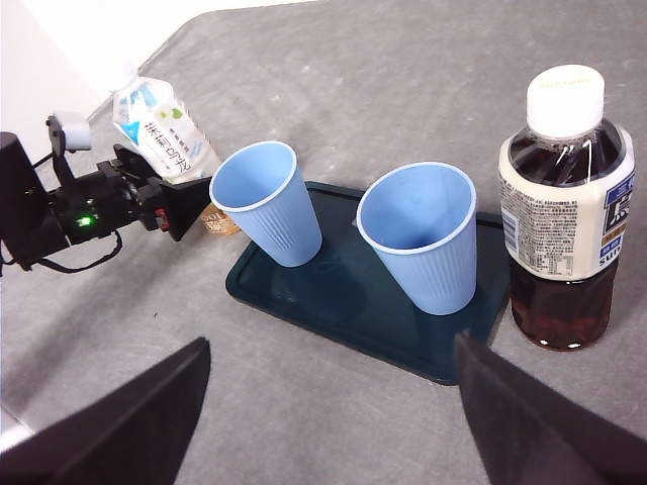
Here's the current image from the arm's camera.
nearer to lens (the spot at pixel x=359, y=157 / the spot at pixel x=309, y=117)	spot at pixel x=359, y=157
the spot at pixel x=472, y=330 vs the spot at pixel x=577, y=50 nearer	spot at pixel x=472, y=330
the spot at pixel x=247, y=377 range from camera (cm)	41
